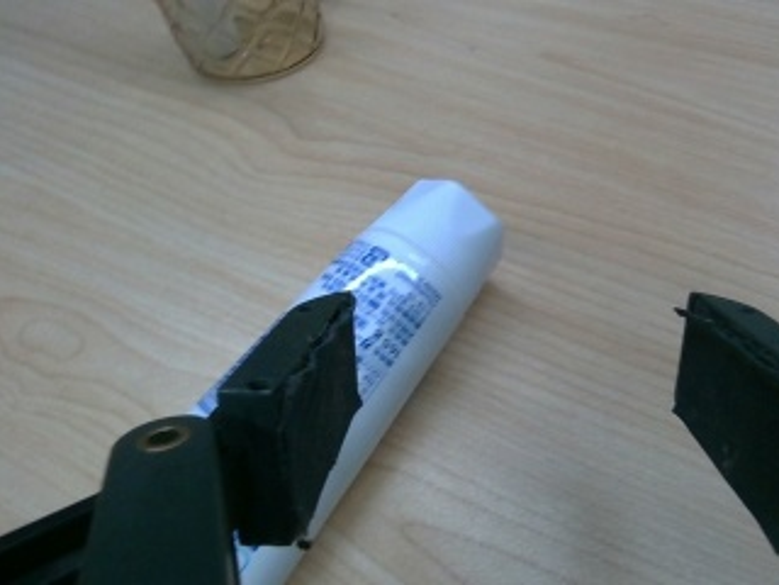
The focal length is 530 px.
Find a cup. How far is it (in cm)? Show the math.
Position in the image: (247, 40)
Edges: (176, 40), (320, 40)
Size in the image = 320 - 176 = 144 px
Actual size ≈ 6.5 cm
Depth = focal length · actual size / size in the image = 530 · 6.5 / 144 = 23.9 cm
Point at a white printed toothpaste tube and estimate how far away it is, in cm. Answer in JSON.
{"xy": [412, 269], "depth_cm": 14.0}
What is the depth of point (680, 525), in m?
0.136
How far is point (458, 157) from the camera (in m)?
0.221
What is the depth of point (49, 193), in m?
0.212
